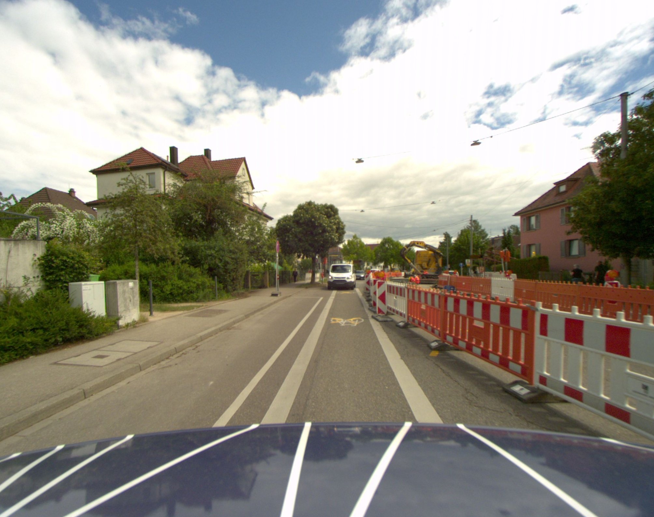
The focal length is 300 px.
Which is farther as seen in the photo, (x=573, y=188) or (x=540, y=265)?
(x=573, y=188)

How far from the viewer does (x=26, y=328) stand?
4611mm

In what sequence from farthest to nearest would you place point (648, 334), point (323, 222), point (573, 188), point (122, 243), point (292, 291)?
point (573, 188) → point (323, 222) → point (292, 291) → point (122, 243) → point (648, 334)

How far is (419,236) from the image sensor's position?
31.1m

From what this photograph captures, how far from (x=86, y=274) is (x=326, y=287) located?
1799 cm

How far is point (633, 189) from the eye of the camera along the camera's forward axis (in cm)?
1457

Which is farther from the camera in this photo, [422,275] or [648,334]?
[422,275]

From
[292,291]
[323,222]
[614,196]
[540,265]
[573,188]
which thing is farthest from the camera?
[573,188]

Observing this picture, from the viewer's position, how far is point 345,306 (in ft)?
40.2

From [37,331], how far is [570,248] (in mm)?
34521

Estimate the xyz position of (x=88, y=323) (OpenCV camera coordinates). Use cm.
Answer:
(-494, 134, 572)

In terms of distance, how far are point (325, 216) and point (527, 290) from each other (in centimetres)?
1575

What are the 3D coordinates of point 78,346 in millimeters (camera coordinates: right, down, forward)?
(-5021, 1765, 5574)

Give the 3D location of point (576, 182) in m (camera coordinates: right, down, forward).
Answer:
(21.82, -6.63, 28.03)

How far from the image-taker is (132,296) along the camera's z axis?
7.47 metres

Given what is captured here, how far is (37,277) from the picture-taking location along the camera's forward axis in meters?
5.47

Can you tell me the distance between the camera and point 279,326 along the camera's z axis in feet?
28.3

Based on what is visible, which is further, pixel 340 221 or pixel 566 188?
pixel 566 188

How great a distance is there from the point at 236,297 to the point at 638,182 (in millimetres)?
18363

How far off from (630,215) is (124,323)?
19.8 metres

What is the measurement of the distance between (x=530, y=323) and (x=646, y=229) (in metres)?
11.4

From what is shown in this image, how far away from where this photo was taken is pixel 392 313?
29.8ft

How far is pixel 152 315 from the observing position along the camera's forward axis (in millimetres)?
9650
